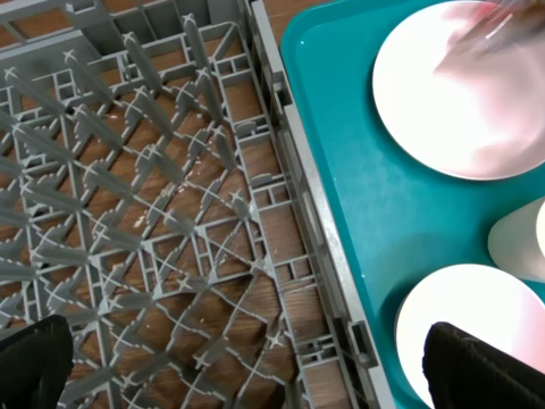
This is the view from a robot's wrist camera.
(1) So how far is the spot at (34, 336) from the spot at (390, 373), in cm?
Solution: 31.5 centimeters
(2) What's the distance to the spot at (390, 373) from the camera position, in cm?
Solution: 32.5 centimeters
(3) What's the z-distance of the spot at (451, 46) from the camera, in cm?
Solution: 38.9 centimeters
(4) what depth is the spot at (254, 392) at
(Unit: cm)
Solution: 31.5 centimeters
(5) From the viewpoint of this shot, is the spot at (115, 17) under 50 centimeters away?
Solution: yes
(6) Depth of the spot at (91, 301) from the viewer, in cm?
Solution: 32.7 centimeters
